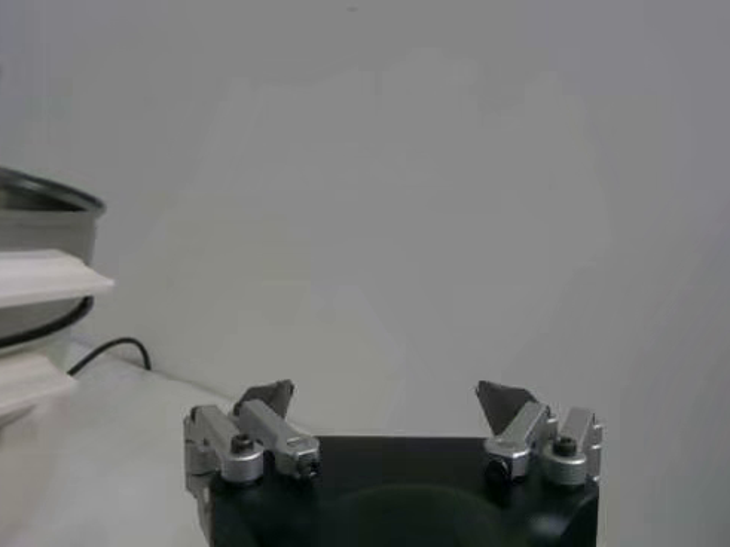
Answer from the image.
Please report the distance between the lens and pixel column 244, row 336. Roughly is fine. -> 23 in
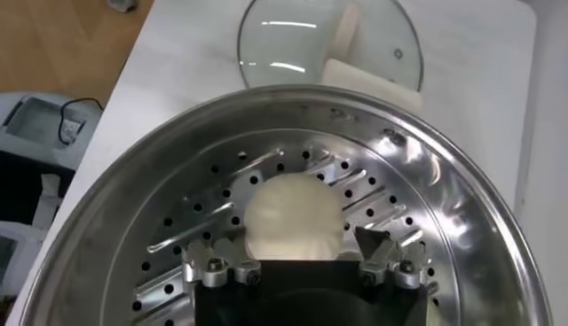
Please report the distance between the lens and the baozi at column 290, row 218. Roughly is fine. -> 9 in
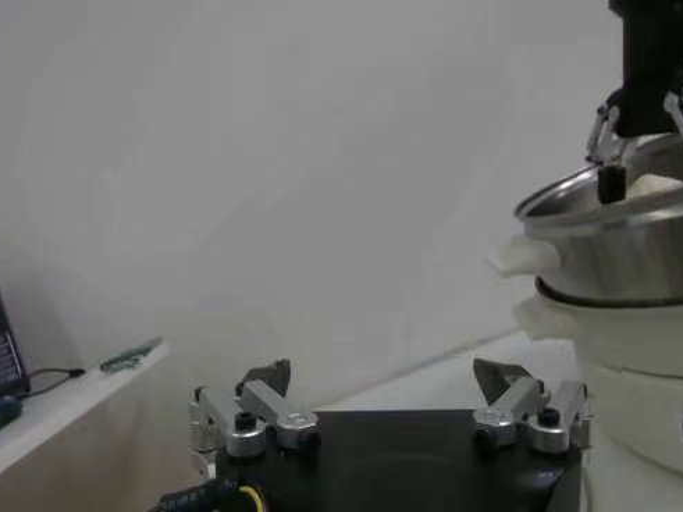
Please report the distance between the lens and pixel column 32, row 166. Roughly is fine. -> 30 in
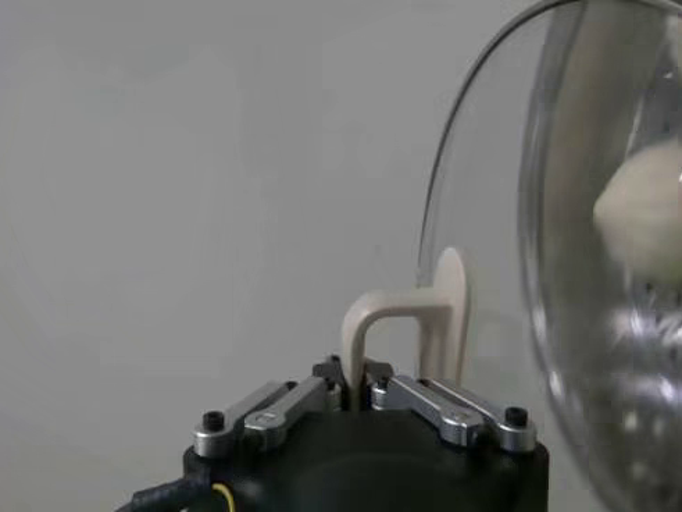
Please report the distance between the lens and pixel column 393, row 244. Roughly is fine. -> 21 in
